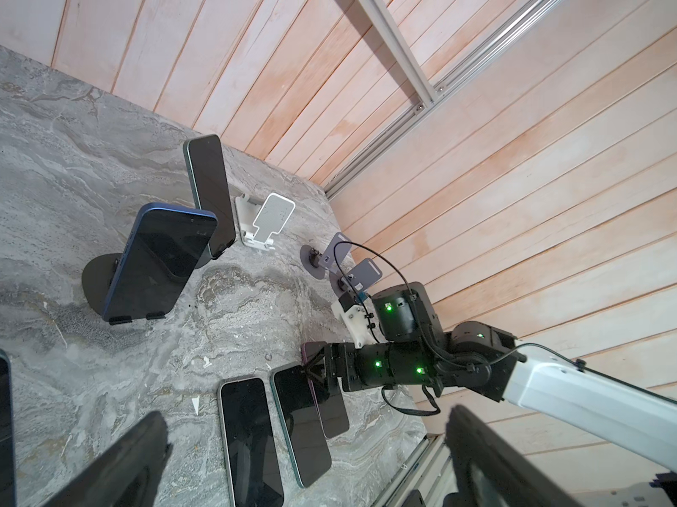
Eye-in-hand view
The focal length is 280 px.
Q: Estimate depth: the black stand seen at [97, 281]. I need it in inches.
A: About 11.6 inches from the camera.
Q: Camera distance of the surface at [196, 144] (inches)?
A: 12.9 inches or so.
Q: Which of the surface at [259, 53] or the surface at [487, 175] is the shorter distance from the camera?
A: The surface at [259, 53].
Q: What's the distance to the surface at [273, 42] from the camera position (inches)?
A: Around 20.8 inches.
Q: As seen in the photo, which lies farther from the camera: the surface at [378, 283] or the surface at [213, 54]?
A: The surface at [378, 283] lies farther out.
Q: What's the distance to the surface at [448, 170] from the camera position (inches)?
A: Its depth is about 31.4 inches.
